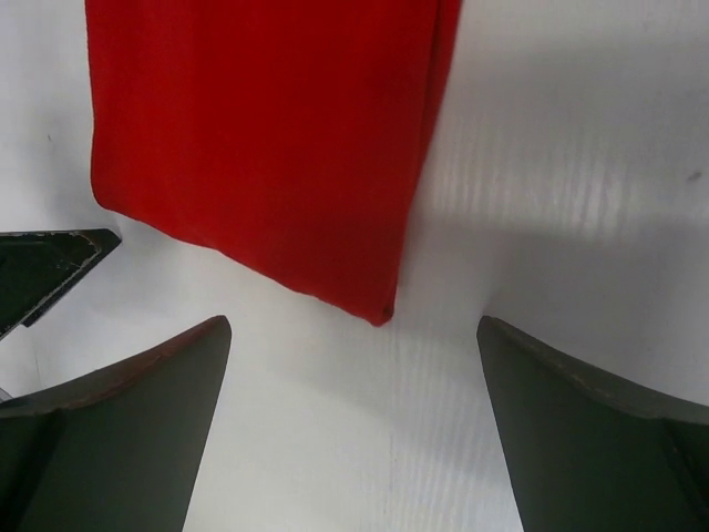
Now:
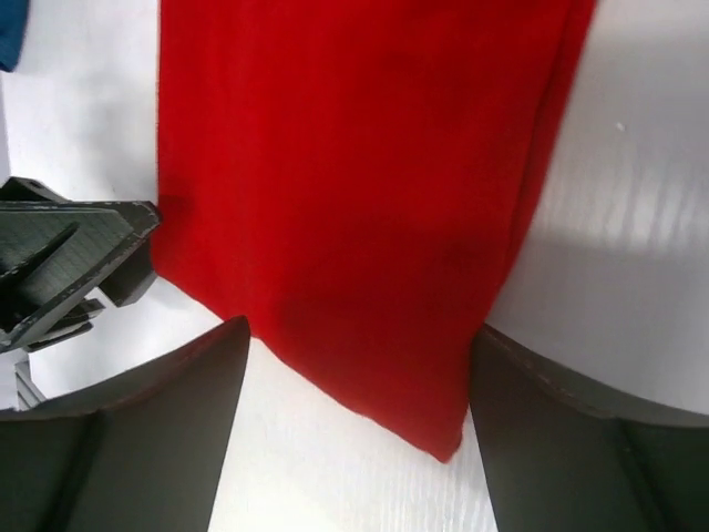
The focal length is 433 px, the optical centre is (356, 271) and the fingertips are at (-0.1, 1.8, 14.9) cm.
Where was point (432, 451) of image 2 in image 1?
[365, 317]
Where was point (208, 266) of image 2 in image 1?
[150, 181]
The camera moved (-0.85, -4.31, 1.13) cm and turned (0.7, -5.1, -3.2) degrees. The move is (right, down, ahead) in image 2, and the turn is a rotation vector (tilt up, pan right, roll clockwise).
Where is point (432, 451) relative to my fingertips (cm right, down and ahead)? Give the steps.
Same point in image 1: (365, 317)
Lens distortion: small
With the camera's turn undone = (365, 317) rotated by (-0.7, 5.1, 3.2) degrees = (401, 324)
Disparity in y = 324 - 451 = -127 px
Pixels from centre = 324 - 271 = 53 px
Depth = (focal length * move down - pixels from centre * move ahead) / disparity = (433 * (-4.31) - 53 * 1.13) / (-127) = (-1866.23 - 59.89) / (-127) = -1926.12 / (-127) = 15.2 cm
Right of the camera = (x - centre x) * depth / focal length = (432 - 356) * 15.2 / 433 = 2.7 cm
Down from the camera = (y - centre y) * depth / focal length = (451 - 271) * 15.2 / 433 = 6.3 cm
From the fingertips = (right, down, depth) - fingertips = (2.7, 6.3, 15.2) - (-0.1, 1.8, 14.9) = (2.8, 4.5, 0.3) cm
Between the fingers? no
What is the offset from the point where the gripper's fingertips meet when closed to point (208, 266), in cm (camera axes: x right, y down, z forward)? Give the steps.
Same point in image 1: (150, 181)
Lens distortion: small
With the camera's turn undone = (150, 181) rotated by (-0.7, 5.1, 3.2) degrees = (201, 180)
Disparity in y = 180 - 266 = -86 px
Pixels from centre = 180 - 271 = -91 px
Depth = (focal length * move down - pixels from centre * move ahead) / disparity = (433 * (-4.31) - (-91) * 1.13) / (-86) = (-1866.23 - (-102.83)) / (-86) = -1763.4 / (-86) = 20.5 cm
Right of the camera = (x - centre x) * depth / focal length = (208 - 356) * 20.5 / 433 = -7.0 cm
Down from the camera = (y - centre y) * depth / focal length = (266 - 271) * 20.5 / 433 = -0.2 cm
From the fingertips = (right, down, depth) - fingertips = (-7.0, -0.2, 20.5) - (-0.1, 1.8, 14.9) = (-6.9, -2.0, 5.6) cm
Between the fingers? no
